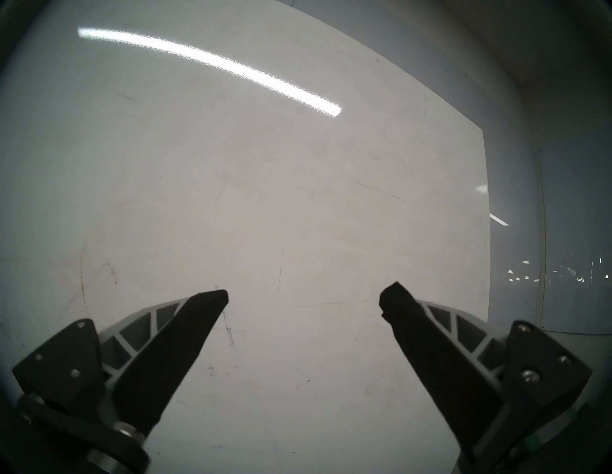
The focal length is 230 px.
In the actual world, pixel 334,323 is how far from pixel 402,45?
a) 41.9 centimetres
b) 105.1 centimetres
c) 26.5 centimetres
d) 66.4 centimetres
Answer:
b
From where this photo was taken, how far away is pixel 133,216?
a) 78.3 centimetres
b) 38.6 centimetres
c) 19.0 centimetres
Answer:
c
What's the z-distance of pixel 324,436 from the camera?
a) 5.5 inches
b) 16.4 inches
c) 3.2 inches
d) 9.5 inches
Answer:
d
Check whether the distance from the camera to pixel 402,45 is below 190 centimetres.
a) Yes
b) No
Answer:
a
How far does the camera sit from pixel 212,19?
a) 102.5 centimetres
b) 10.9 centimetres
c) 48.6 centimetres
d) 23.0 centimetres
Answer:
d
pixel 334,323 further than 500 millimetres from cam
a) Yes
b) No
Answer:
b
